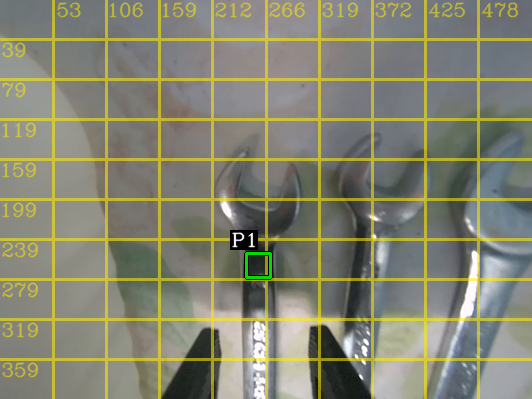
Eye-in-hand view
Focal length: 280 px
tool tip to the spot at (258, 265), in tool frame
0.0 inches right, 0.7 inches up, 0.5 inches forward

